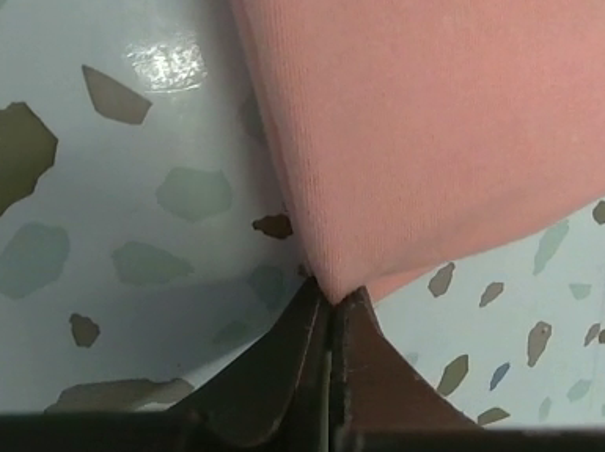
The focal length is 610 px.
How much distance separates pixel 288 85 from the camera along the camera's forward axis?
0.376 feet

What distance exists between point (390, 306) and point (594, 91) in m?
0.080

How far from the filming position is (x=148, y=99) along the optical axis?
113mm

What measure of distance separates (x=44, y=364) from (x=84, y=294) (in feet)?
0.055

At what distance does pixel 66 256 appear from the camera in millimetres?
120

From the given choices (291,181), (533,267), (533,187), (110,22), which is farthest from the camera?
(533,267)

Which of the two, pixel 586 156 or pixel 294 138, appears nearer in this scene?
pixel 294 138

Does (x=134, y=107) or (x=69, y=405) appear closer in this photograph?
(x=134, y=107)

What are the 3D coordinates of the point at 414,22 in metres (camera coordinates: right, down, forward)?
(0.023, -0.042, 0.122)

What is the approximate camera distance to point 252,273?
14.2cm

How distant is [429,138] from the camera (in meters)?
0.136

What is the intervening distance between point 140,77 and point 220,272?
0.047 metres

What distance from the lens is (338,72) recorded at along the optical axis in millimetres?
118

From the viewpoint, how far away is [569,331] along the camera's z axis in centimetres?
22.2

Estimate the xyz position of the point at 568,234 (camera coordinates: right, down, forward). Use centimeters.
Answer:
(8.7, 0.3, 19.3)

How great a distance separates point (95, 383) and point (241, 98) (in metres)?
0.068

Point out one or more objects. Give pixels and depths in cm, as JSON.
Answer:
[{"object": "cloth", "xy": [484, 13], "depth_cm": 12.9}]

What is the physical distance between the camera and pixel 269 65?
11.3 centimetres
